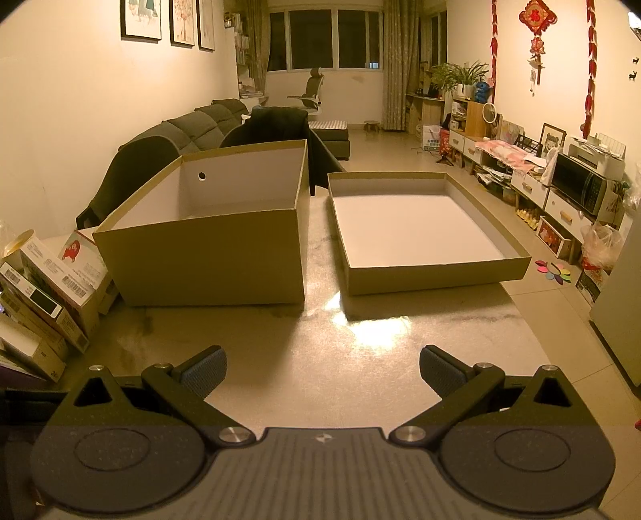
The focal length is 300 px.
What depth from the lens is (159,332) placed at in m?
0.31

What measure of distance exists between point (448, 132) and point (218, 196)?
362.6cm

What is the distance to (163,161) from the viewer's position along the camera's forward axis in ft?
3.55

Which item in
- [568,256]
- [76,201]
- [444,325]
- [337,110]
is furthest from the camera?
[337,110]

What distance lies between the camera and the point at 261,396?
0.25m

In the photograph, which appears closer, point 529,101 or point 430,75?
point 529,101

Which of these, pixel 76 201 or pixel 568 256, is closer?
pixel 76 201

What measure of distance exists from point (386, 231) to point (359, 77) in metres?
4.95

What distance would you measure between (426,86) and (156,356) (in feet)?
17.55

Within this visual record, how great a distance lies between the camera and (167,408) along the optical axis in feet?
0.22

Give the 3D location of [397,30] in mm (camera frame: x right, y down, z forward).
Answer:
(1206, -4041, 3535)

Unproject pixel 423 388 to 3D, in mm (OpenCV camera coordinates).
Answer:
(91, 102, 248)

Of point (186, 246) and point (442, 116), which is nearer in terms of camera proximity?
point (186, 246)

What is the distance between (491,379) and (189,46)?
295.5 cm

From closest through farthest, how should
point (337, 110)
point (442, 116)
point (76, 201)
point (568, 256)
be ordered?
1. point (76, 201)
2. point (568, 256)
3. point (442, 116)
4. point (337, 110)

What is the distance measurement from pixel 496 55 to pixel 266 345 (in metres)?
3.63

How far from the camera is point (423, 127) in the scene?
3.57 metres

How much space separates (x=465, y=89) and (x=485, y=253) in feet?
11.12

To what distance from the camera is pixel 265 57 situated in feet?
12.43

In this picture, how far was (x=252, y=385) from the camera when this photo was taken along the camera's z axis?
0.26 m

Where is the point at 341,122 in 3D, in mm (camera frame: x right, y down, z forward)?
(229, -1925, 3381)

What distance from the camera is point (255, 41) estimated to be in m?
3.56

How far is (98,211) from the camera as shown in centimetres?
100.4
